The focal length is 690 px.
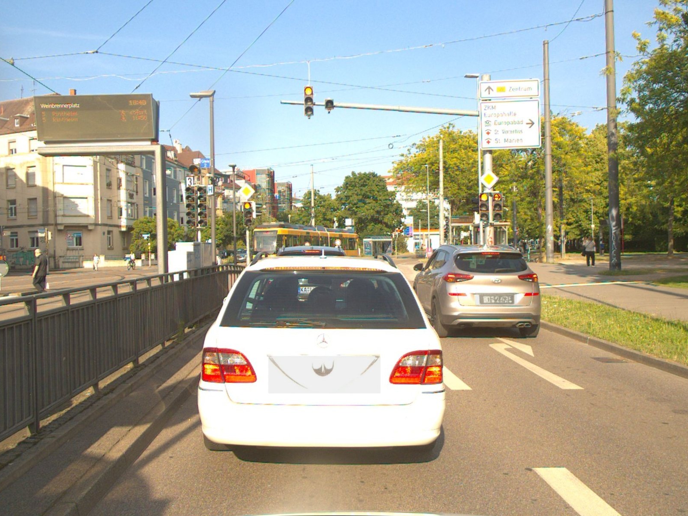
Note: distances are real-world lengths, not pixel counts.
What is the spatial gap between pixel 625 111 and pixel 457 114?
11.0m

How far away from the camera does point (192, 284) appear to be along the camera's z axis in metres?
11.4

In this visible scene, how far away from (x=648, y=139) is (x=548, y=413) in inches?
858

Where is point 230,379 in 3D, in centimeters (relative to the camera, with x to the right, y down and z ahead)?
(-76, 77, 460)

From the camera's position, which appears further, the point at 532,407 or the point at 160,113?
the point at 160,113

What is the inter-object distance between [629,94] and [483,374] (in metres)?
18.0

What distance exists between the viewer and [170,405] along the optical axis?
6.47m

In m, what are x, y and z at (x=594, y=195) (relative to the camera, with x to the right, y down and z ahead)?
(24.75, -5.86, 69.04)

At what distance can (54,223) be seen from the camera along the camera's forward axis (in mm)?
74119

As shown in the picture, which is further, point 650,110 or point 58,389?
point 650,110

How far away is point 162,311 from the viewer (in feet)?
29.7

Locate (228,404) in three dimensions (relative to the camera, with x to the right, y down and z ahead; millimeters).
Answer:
(-733, 886, 4405)

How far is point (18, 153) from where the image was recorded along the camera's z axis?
249 ft

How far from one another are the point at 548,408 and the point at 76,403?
447 cm

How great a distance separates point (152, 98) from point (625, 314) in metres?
9.74

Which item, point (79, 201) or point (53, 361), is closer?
point (53, 361)

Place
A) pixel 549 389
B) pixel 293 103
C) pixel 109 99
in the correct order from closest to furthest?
pixel 549 389 → pixel 109 99 → pixel 293 103

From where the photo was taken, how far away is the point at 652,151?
84.4 feet

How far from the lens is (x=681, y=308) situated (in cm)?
1447

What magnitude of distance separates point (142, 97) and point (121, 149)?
76 cm

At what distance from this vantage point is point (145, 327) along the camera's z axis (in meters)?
8.12

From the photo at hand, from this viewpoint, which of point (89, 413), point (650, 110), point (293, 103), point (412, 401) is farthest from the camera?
point (650, 110)

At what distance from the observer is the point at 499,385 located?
8075 mm
